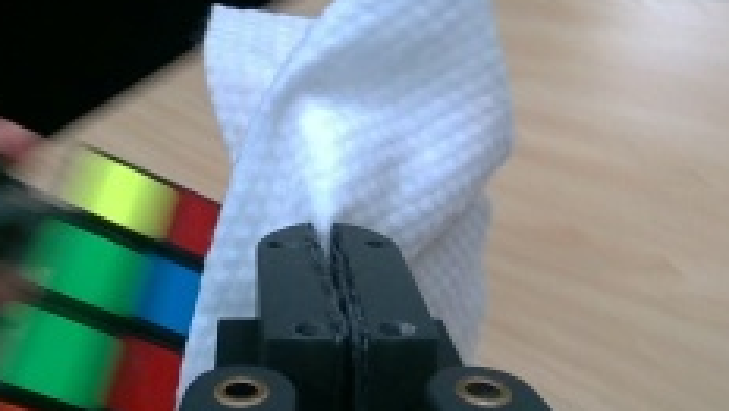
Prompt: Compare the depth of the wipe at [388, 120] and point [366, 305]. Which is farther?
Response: the wipe at [388, 120]

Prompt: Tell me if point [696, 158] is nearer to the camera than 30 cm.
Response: nope

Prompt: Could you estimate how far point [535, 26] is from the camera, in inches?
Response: roughly 20 in

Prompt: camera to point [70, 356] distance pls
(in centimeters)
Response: roughly 13 cm

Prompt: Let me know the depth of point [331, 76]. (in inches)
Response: roughly 5 in

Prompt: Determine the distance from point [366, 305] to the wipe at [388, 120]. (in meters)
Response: roughly 0.05 m

